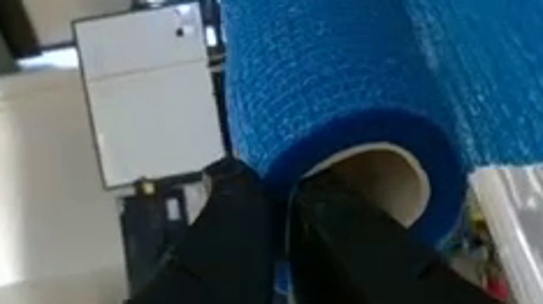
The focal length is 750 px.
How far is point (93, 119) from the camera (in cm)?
476.3
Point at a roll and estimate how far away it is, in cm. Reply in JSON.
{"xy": [332, 91], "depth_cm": 10.8}
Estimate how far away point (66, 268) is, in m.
4.50
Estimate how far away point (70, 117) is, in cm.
500.7
